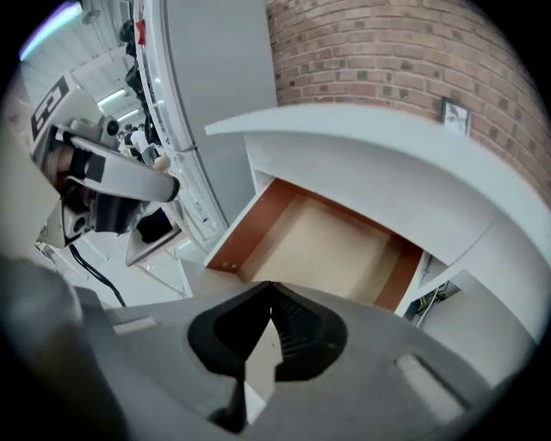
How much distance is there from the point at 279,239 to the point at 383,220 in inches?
9.37

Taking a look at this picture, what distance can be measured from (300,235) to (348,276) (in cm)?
13.7

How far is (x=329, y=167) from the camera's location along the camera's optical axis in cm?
12.3

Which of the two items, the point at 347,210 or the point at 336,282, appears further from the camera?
the point at 347,210

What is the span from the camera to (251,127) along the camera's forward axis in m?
0.096

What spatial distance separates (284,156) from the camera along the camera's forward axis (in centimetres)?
16.2

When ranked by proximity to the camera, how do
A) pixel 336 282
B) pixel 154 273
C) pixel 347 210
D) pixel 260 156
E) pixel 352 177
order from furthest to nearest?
pixel 154 273
pixel 347 210
pixel 336 282
pixel 260 156
pixel 352 177

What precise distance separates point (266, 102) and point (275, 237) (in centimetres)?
69.6

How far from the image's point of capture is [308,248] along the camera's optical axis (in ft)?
0.917

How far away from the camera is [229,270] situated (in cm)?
30.0

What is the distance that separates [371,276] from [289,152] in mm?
259

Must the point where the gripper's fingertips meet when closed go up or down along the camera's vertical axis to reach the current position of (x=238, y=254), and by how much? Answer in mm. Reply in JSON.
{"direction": "down", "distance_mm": 29}

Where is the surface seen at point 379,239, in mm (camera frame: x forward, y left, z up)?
(220, -218, -39)

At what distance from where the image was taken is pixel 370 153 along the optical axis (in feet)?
0.274

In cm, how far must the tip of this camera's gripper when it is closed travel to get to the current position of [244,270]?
23.4

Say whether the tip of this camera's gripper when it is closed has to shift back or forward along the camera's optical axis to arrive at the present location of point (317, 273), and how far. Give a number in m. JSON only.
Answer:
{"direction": "forward", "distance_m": 0.143}

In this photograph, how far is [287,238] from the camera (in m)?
0.313

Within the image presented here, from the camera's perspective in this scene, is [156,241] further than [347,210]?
Yes

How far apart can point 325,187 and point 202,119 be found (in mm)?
571

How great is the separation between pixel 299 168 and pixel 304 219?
0.176 metres

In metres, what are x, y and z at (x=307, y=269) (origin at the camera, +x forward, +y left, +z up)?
(0.261, -0.076, -0.104)

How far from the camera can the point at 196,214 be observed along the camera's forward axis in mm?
1382

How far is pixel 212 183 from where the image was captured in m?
0.577

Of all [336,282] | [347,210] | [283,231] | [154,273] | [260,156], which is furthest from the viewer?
[154,273]

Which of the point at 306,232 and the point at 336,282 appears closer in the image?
the point at 336,282

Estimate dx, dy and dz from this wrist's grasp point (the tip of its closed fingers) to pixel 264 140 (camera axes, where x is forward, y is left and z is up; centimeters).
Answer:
(6.3, 0.3, 16.6)

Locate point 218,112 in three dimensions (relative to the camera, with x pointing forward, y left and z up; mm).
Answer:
(436, 226, 455)
